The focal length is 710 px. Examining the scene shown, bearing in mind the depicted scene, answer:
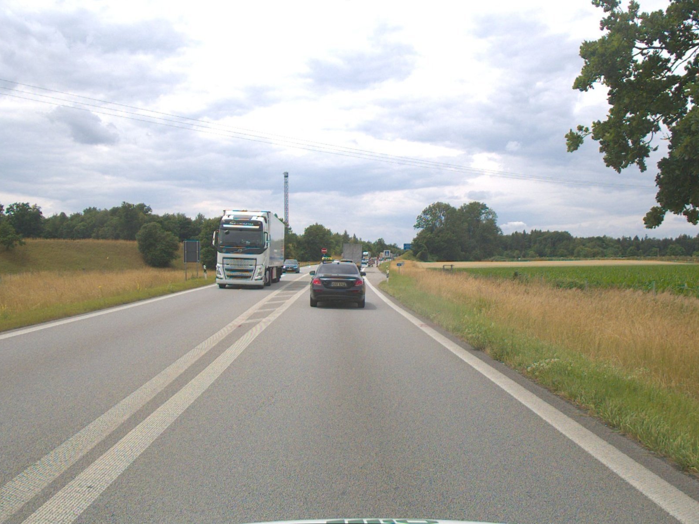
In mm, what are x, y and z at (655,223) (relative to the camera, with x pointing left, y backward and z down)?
(-4209, -9739, -506)

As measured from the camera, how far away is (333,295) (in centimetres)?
2191

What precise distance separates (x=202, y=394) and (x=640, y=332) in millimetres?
7912

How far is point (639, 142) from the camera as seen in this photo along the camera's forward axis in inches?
354

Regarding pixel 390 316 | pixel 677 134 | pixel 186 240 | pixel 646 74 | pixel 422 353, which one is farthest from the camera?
pixel 186 240

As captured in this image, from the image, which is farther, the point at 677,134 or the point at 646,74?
the point at 646,74

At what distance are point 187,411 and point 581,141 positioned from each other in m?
6.53

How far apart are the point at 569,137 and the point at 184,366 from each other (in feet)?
20.4

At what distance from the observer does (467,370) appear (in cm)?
978

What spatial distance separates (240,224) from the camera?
37.3 m

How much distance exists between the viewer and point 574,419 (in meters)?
6.91

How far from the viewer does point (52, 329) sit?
14.6 meters

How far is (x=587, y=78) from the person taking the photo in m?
9.30

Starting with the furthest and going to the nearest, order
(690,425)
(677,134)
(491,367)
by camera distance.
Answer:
(491,367)
(677,134)
(690,425)

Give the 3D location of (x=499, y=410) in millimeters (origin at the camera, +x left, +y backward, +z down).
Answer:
(-1530, -7222, 1446)

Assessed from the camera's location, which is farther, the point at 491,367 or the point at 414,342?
the point at 414,342

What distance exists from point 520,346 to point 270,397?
16.9 ft

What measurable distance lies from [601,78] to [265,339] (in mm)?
7331

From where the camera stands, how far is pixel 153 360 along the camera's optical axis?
10361 mm

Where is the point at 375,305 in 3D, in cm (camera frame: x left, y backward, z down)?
(-88, -2379, 142)

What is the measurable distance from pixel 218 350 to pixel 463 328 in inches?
231

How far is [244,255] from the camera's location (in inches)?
1467

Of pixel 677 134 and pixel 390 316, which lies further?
pixel 390 316
